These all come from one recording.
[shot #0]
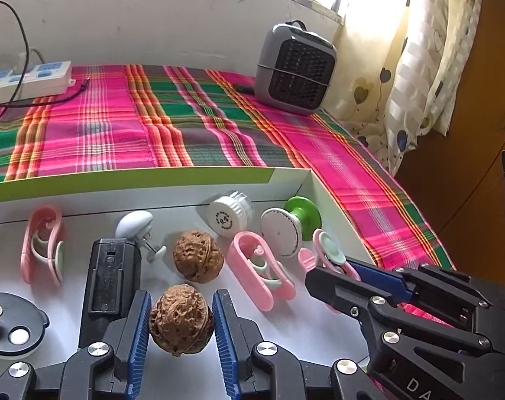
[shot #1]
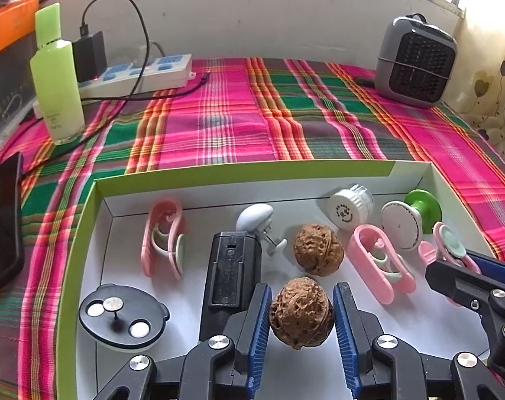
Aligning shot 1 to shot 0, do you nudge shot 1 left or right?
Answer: left
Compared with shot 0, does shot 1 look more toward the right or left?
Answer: left
